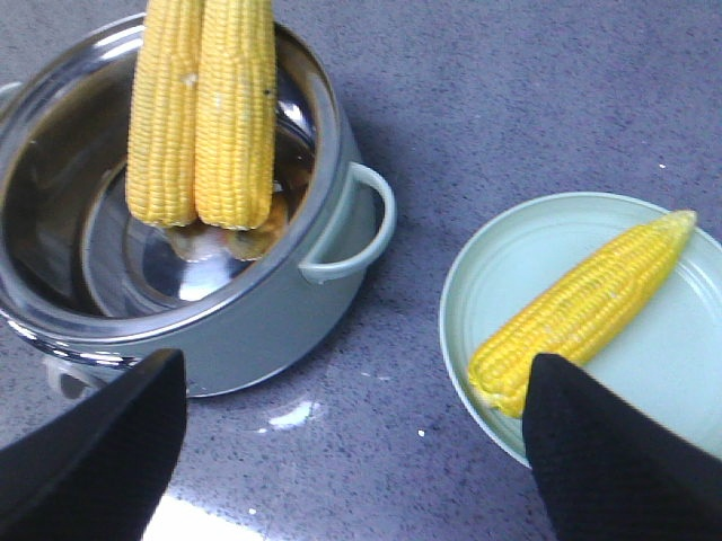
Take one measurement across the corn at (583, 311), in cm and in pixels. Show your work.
Actual size ≈ 17.9 cm
Edge pixels: (481, 395), (695, 220)
Size in the image = √((695 - 481)² + (395 - 220)²) = 276 px
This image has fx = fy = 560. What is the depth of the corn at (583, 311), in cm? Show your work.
Depth = focal length · actual size / size in the image = 560 · 17.9 / 276 = 36.3 cm
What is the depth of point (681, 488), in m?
0.071
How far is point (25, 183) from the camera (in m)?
0.375
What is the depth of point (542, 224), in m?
0.407
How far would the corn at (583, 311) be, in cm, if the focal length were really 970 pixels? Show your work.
Depth = focal length · actual size / size in the image = 970 · 17.9 / 276 = 62.9 cm
